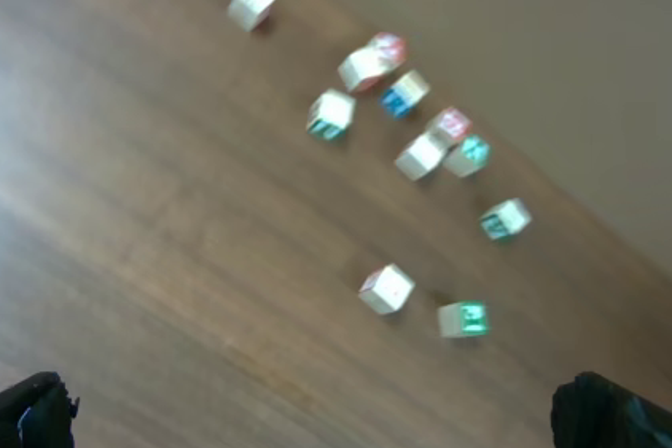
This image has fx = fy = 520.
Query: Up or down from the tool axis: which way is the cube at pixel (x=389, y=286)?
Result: down
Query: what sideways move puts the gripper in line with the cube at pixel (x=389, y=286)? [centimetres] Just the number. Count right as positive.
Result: 5.9
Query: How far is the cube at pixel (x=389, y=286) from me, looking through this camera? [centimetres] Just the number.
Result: 46.1
